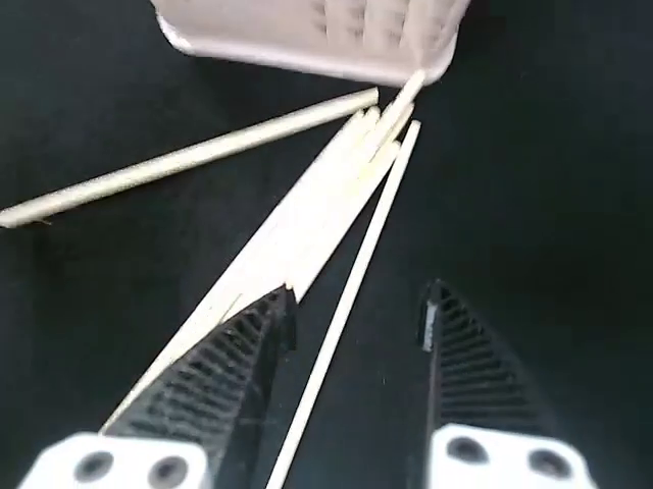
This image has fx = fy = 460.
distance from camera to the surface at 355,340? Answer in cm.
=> 20.9 centimetres
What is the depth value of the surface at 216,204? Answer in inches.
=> 8.5 inches
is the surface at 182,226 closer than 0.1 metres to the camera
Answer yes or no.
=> no
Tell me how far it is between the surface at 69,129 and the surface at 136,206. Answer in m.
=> 0.048 metres
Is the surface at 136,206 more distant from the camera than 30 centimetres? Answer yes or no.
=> no
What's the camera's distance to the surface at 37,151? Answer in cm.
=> 21.6 centimetres
